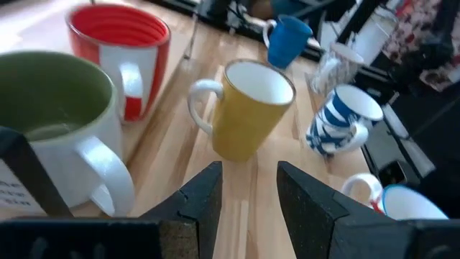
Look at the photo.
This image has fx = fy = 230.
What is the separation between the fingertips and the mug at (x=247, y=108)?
approx 0.160 meters
